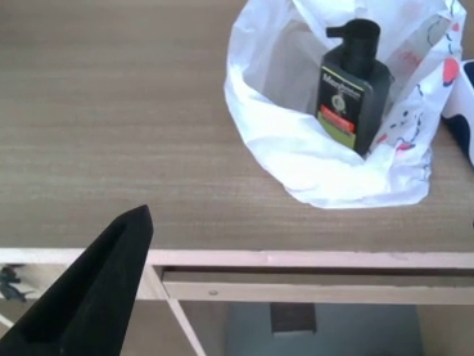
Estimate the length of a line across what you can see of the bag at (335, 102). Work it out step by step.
Real span ≈ 21.2 cm
Edges: (226, 102), (446, 102)
Span in pixels = 446 - 226 = 220 px
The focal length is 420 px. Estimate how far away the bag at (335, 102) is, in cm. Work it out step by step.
Distance = focal length × real span / span in pixels = 420 × 21.2 / 220 = 40.5 cm
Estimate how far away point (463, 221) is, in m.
0.401
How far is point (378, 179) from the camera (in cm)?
34.8
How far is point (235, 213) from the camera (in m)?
0.402
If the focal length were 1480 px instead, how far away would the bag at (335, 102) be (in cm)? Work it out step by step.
Distance = focal length × real span / span in pixels = 1480 × 21.2 / 220 = 142.6 cm
